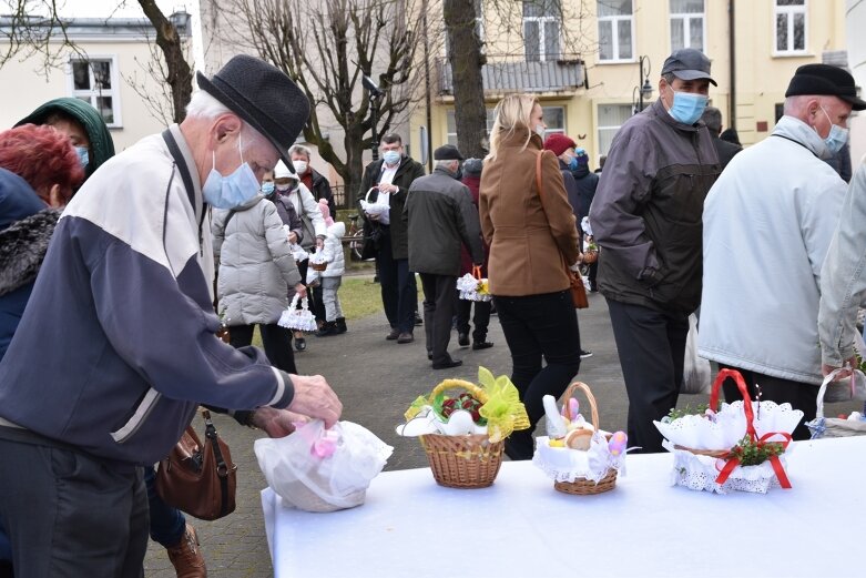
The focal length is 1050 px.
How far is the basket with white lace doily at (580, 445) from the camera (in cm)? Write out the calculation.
Edge pixels: (580, 381), (580, 495)
Physical size: about 33.3 cm
Size in the image = 495 - 381 = 114 px
Distance = focal length * physical size / size in the image = 1050 * 33.3 / 114 = 306.7 cm
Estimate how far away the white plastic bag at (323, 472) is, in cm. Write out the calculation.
Edge pixels: (253, 450), (393, 450)
Physical size: about 39.7 cm
Size in the image = 393 - 253 = 140 px
Distance = focal length * physical size / size in the image = 1050 * 39.7 / 140 = 297.8 cm
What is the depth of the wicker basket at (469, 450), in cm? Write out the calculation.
Edge pixels: (460, 379), (460, 489)
Physical size: about 32.9 cm
Size in the image = 489 - 379 = 110 px
Distance = focal length * physical size / size in the image = 1050 * 32.9 / 110 = 314.0 cm
